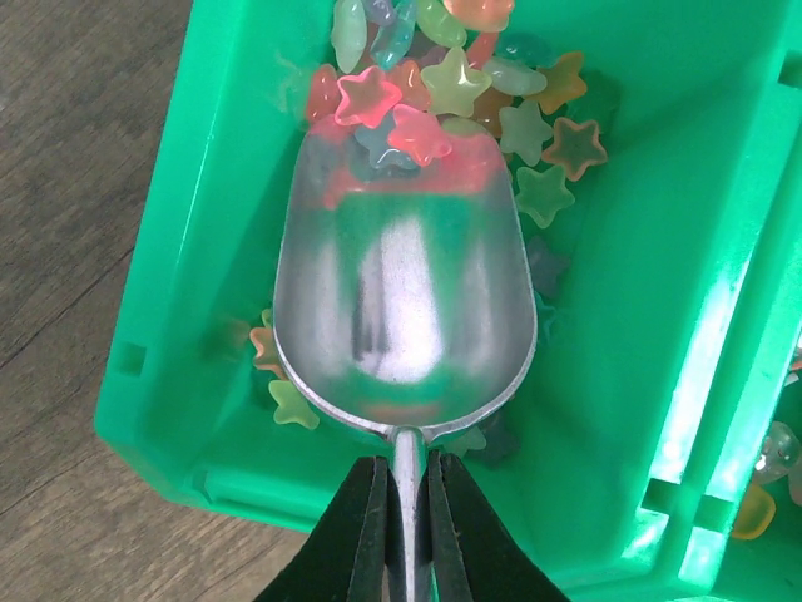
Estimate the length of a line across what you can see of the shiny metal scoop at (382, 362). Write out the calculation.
Real span ≈ 5.1 cm
Opposite edges: (279, 354), (524, 374)
Span in pixels = √((524 - 279)² + (374 - 354)²) = 246 px
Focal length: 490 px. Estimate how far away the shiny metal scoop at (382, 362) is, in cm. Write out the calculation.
Depth = focal length · real span / span in pixels = 490 · 5.1 / 246 = 10.2 cm
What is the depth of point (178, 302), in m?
0.103
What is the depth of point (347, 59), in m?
0.147
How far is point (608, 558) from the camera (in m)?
0.105
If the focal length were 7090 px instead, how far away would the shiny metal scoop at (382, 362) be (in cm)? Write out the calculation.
Depth = focal length · real span / span in pixels = 7090 · 5.1 / 246 = 147.0 cm
